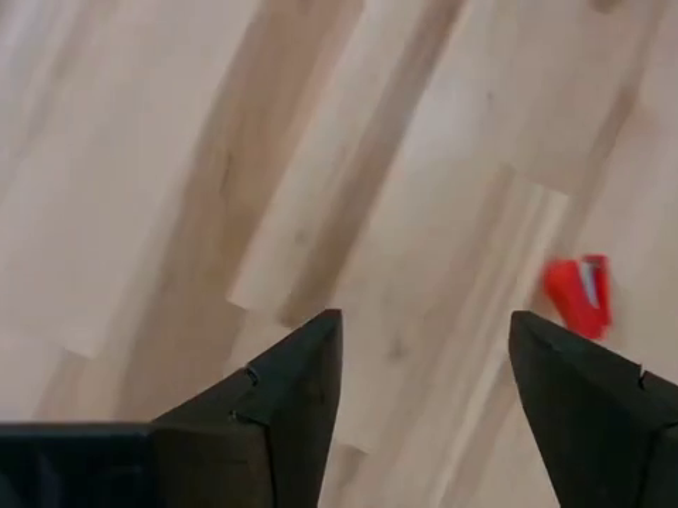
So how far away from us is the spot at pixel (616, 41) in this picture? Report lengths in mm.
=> 227 millimetres.
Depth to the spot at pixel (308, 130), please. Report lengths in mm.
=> 222 millimetres.
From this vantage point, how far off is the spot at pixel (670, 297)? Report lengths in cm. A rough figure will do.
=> 22 centimetres.
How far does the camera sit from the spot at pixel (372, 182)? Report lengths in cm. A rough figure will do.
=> 22 centimetres.
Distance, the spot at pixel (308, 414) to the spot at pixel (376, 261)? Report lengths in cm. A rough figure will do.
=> 15 centimetres.
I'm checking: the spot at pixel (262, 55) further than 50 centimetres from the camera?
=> No.
